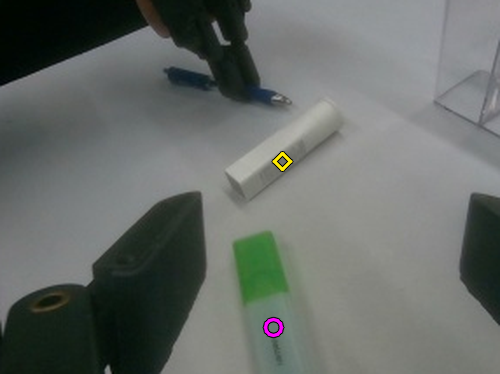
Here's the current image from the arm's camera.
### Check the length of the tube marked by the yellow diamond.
Approximately 9.1 centimetres

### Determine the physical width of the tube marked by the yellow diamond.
Approximately 2.5 centimetres

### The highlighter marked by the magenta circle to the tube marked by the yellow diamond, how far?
Approximately 11.1 centimetres

